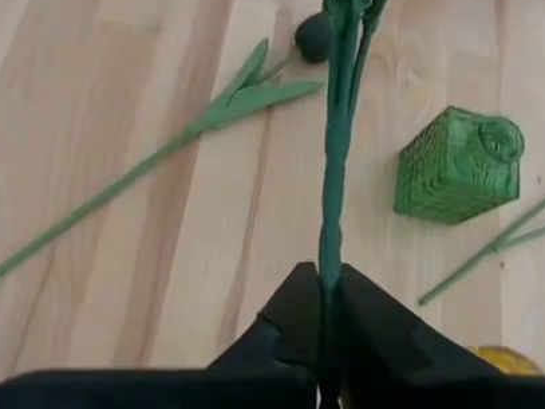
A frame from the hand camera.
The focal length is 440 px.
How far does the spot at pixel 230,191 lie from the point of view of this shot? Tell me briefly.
Estimated at 297 millimetres.
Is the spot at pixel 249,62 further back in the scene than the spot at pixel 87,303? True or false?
True.
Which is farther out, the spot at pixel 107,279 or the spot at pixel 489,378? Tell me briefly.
Looks like the spot at pixel 107,279.
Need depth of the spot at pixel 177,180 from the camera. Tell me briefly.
Somewhere near 292 millimetres.
